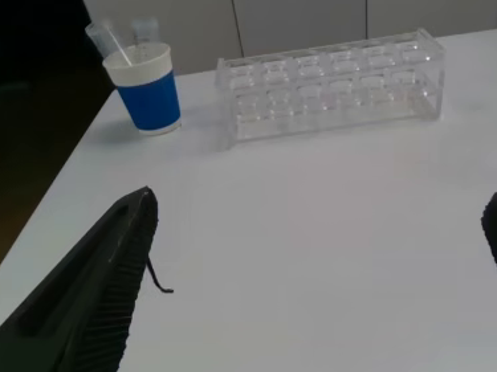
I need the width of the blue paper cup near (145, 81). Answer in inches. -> It's about 2.4 inches across.
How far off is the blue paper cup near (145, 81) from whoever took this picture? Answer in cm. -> I'd estimate 48.0 centimetres.
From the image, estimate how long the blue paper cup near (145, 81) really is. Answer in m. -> Best guess, 0.101 metres.
